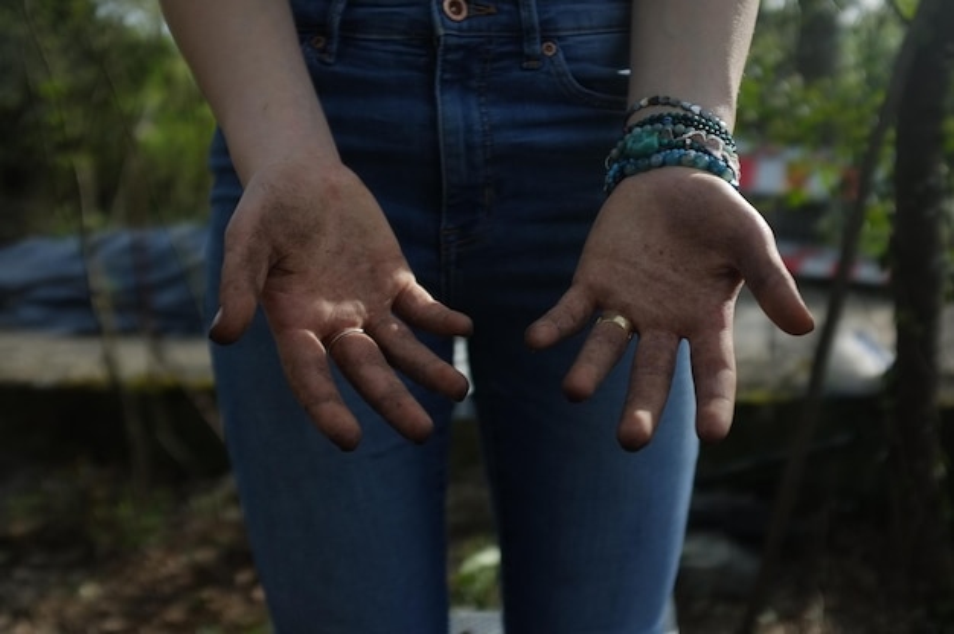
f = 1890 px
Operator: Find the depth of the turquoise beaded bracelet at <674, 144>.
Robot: 0.976 meters
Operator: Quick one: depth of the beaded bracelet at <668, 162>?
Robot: 0.974 meters
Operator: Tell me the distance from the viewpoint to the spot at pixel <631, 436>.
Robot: 0.881 meters
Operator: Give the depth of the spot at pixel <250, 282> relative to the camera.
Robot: 0.913 meters
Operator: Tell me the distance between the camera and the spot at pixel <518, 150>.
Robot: 1.023 meters
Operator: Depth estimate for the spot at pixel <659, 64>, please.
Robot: 1.003 meters
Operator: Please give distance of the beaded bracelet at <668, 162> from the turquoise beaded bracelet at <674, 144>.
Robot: 0.010 meters
